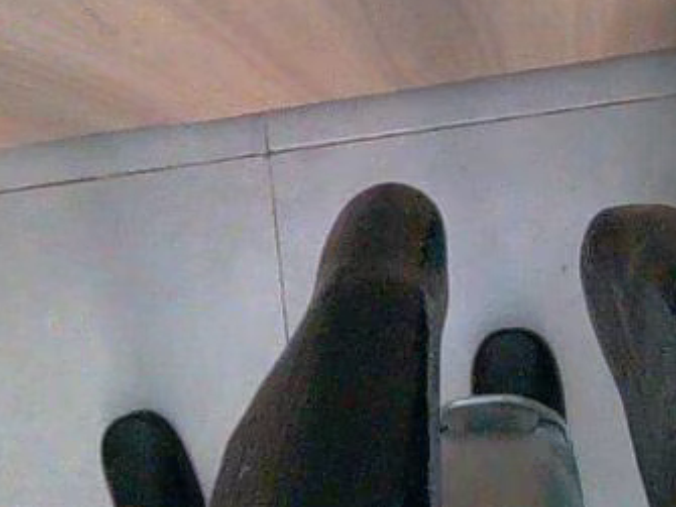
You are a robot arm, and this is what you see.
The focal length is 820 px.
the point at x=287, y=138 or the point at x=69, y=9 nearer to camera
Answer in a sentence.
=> When the point at x=287, y=138 and the point at x=69, y=9 are compared by distance to the camera, the closer is the point at x=69, y=9.
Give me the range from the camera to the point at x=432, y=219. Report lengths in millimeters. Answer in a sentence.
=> The picture puts the point at x=432, y=219 at a depth of 101 millimetres.
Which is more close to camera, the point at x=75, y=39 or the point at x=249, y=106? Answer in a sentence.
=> In the depth comparison of the point at x=75, y=39 and the point at x=249, y=106, the closer one is the point at x=75, y=39.
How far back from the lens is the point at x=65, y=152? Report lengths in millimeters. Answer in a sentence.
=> Along the camera's viewing axis, the point at x=65, y=152 is 738 millimetres out.
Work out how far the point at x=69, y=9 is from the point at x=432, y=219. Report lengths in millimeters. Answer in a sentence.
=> The Euclidean distance from the point at x=69, y=9 to the point at x=432, y=219 measures 370 millimetres.
